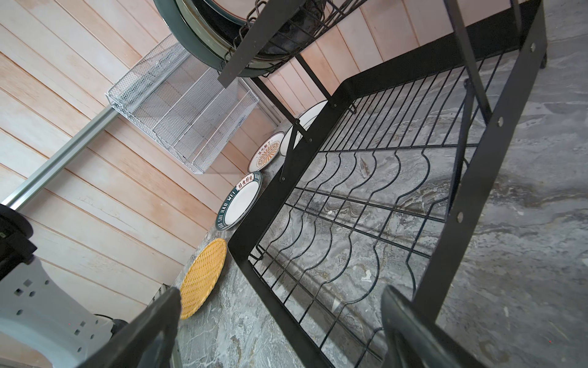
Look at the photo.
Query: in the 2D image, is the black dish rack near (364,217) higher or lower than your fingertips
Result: Higher
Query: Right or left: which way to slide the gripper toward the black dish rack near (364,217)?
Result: Right
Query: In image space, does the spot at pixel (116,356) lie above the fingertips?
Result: No
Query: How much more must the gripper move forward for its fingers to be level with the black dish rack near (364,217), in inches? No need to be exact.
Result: 7 inches
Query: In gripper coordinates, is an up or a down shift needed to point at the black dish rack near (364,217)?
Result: Down
